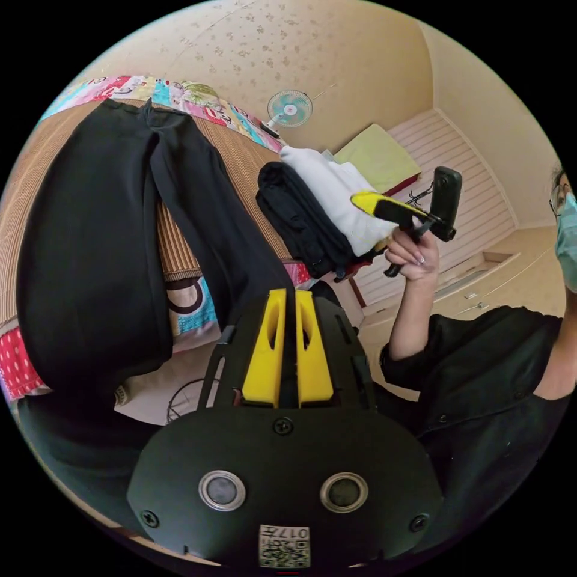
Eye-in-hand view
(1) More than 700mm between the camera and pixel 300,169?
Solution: no
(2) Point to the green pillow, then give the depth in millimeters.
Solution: 375,155, 1723mm
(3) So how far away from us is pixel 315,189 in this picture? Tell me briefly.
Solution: About 444mm from the camera.
